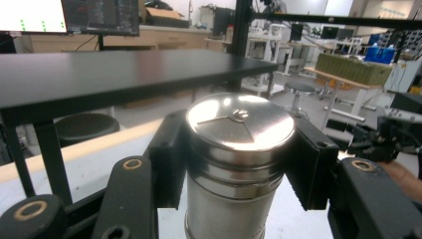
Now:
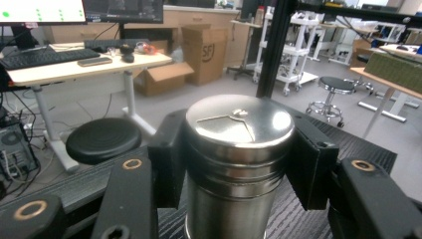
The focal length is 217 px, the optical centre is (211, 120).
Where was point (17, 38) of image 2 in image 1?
[1, 46]
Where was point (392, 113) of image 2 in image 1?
[353, 114]
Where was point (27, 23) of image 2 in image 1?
[11, 32]
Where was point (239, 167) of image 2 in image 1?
moved
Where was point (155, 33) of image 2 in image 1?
[133, 49]
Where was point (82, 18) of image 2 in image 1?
[63, 29]
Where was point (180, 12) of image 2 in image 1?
[157, 31]
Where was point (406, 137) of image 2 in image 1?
hidden
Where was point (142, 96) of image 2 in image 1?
[122, 107]
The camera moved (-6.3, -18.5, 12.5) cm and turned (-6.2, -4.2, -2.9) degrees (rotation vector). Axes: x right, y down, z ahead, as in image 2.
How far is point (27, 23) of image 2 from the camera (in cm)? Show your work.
In image 1: (11, 32)
Lens distortion: small
Corrected for the turn = (11, 32) rotated by (6.2, 4.2, 2.9) degrees = (34, 0)
Disparity in y = 0 - 23 = -23 px
Pixels from centre = 0 - 120 = -120 px
Depth = (focal length * move down - pixels from centre * move ahead) / disparity = (217 * (-18.5) - (-120) * 12.5) / (-23) = (-4014.5 - (-1500)) / (-23) = -2514.5 / (-23) = 109.3 cm
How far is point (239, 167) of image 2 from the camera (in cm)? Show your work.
In image 1: it moved, so can't triangulate
Estimated depth ≈ 6.7 cm
